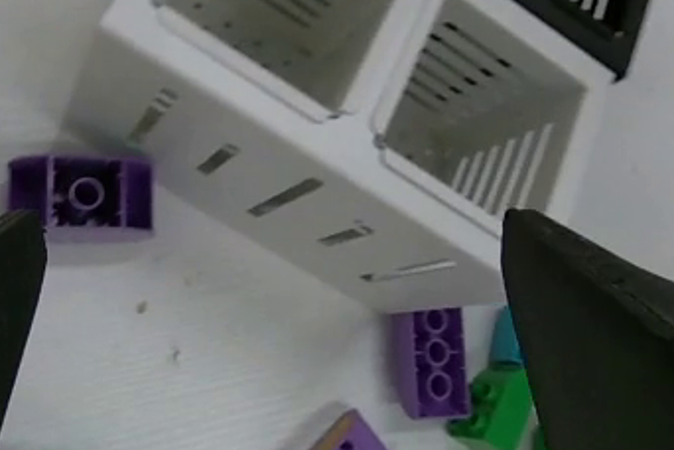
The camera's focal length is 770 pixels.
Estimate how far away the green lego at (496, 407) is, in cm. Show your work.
True size: about 2.9 cm
Edges: (472, 394), (525, 424)
Size in the image = sqrt((525 - 472)^2 + (424 - 394)^2) = 61 px
Distance from the camera = focal length * true size / size in the image = 770 * 2.9 / 61 = 36.6 cm
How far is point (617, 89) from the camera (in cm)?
50.8
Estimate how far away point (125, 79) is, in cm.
27.9
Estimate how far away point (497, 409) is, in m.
0.38
